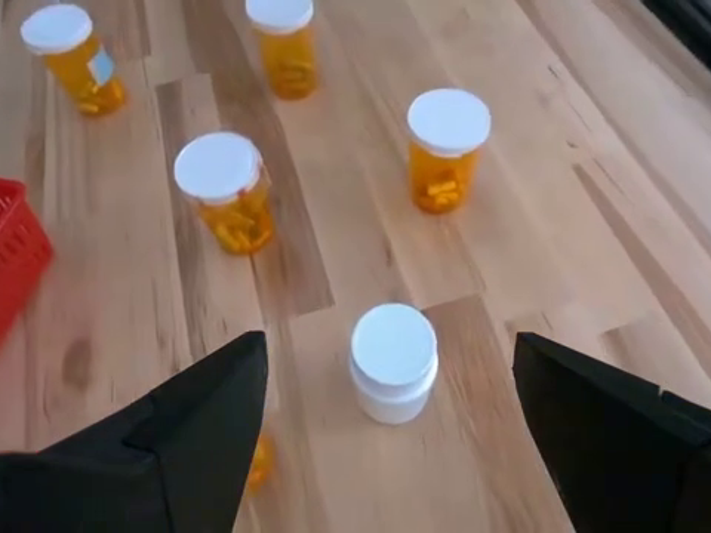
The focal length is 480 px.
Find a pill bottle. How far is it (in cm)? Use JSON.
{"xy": [58, 37], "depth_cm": 31.7}
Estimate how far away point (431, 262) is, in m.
0.294
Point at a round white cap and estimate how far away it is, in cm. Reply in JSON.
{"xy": [448, 116], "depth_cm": 26.2}
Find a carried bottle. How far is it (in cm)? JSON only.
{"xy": [276, 31], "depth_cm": 31.4}
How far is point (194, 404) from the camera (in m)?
0.071
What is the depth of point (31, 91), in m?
0.388
